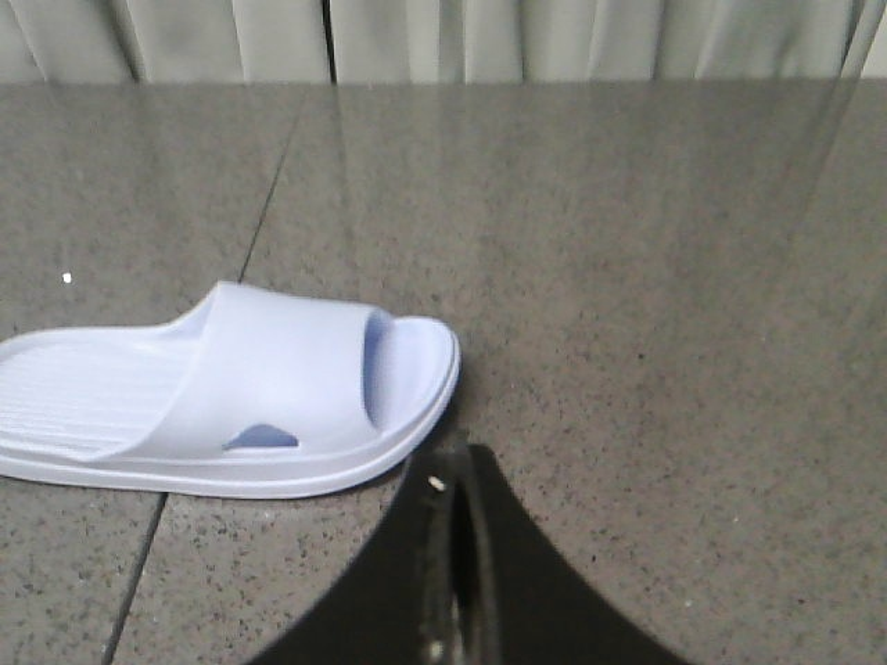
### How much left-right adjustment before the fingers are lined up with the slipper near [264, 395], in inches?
left by 3.2in

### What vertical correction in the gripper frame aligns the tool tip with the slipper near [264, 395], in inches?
down by 2.6in

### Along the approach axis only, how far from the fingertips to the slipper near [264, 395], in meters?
roughly 0.168m

